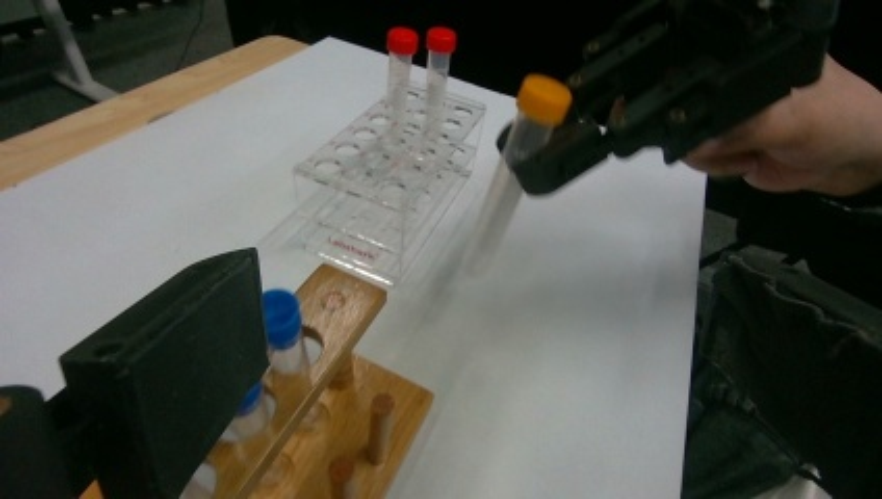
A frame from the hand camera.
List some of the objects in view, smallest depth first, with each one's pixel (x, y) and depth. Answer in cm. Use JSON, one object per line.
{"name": "blue-capped test tube", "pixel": [254, 412], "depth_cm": 14.5}
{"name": "blue-capped test tube", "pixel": [281, 317], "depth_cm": 14.9}
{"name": "wooden test tube rack", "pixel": [348, 429], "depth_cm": 23.1}
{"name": "clear plastic tube rack", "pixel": [369, 200], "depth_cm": 27.7}
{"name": "red-capped test tube", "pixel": [402, 42], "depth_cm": 31.5}
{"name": "red-capped test tube", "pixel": [442, 42], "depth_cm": 33.0}

